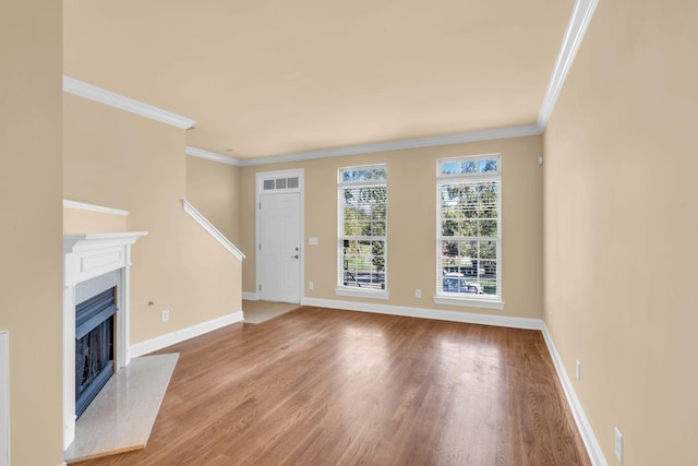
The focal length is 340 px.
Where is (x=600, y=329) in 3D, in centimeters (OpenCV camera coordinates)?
(136, 52, 185)

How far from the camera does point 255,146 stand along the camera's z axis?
5.50m

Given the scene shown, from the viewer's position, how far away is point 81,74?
2908 millimetres

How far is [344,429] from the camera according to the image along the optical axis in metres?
2.26

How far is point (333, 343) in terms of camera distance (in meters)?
4.00

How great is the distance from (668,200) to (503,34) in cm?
177

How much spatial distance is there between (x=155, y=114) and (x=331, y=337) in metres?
3.26

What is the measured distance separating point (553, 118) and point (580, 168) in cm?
147

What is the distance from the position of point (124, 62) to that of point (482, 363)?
4098 millimetres

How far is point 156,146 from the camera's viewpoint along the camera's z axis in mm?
3844

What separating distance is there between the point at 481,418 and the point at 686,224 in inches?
74.7

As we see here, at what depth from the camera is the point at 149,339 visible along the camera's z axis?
3703 millimetres

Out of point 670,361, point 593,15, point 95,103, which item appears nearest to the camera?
point 670,361

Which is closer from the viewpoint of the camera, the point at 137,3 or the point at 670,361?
the point at 670,361

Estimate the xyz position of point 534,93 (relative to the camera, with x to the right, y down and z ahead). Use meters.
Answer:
(1.83, -1.37, 3.38)

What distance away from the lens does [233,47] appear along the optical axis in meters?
2.49

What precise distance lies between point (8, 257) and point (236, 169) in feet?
17.0

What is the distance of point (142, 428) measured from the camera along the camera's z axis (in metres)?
2.25

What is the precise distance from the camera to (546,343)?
12.7 feet

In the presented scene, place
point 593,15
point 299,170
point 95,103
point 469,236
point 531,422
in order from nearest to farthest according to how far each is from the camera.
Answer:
point 593,15
point 531,422
point 95,103
point 469,236
point 299,170

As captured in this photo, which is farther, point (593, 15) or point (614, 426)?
point (593, 15)

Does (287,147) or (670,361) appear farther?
(287,147)

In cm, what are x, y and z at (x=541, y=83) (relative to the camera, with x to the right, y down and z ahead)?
(176, -137, 314)
